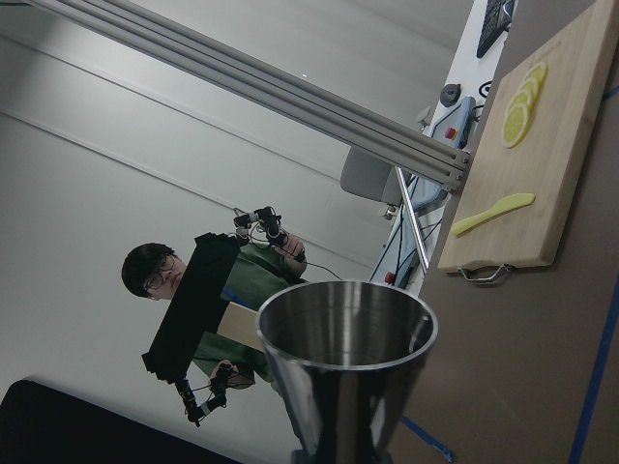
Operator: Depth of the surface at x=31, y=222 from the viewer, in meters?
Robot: I'd say 2.466 m.
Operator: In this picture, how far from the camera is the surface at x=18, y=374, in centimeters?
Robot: Approximately 235.4 cm.
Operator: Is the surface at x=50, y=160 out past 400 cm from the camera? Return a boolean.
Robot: false
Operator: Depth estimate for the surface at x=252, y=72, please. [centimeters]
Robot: Close to 71.9 cm.
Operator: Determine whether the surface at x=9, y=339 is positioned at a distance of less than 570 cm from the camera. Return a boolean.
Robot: true
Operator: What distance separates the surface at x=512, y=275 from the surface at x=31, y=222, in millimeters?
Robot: Around 2638 mm, point to point.
